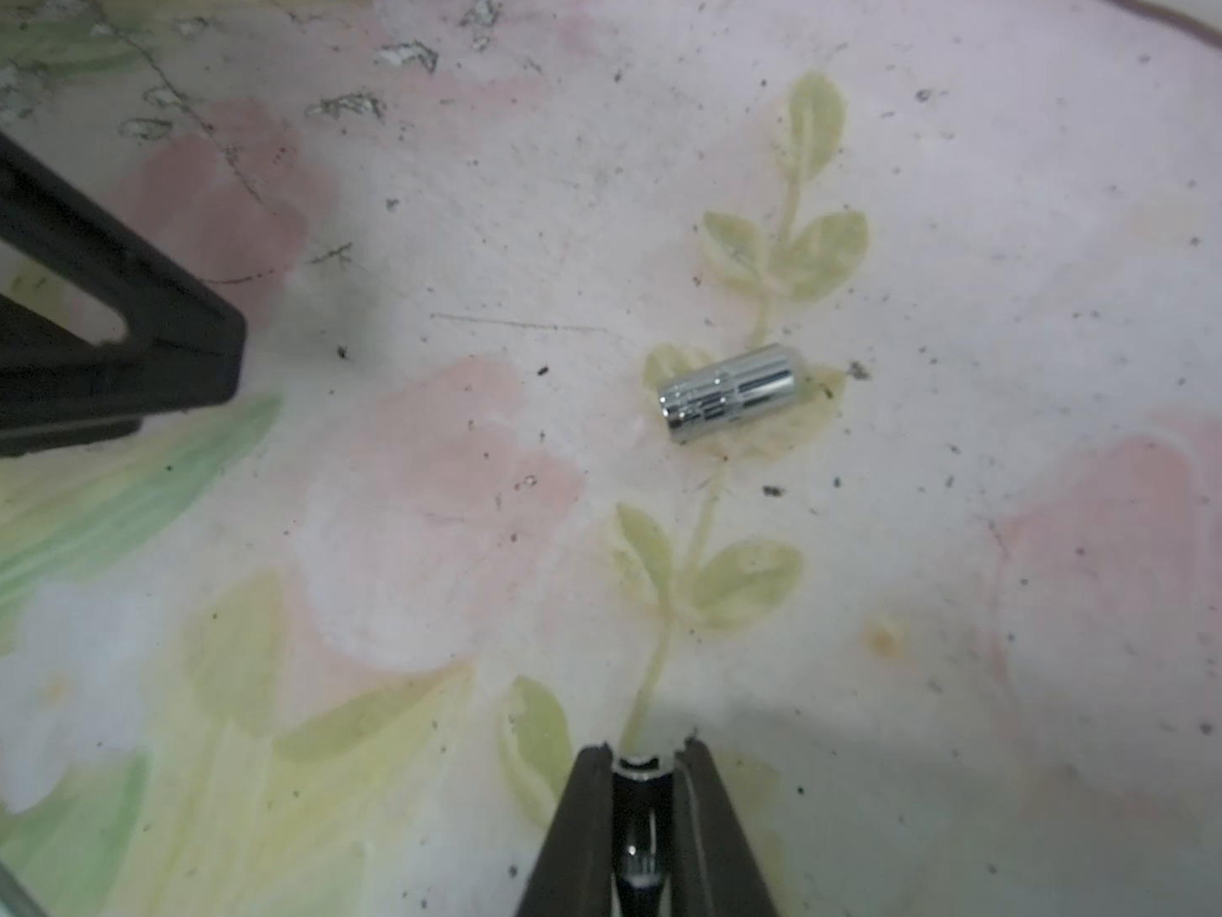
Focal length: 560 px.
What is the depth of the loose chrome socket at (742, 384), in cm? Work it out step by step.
Physical span ≈ 2.8 cm
Endpoints: (662, 414), (801, 363)
Span in the image = sqrt((801 - 662)^2 + (414 - 363)^2) = 148 px
Depth = focal length * physical span / span in the image = 560 * 2.8 / 148 = 10.6 cm
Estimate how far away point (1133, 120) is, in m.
0.119
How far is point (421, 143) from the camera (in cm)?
13.9
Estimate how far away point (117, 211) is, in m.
0.145
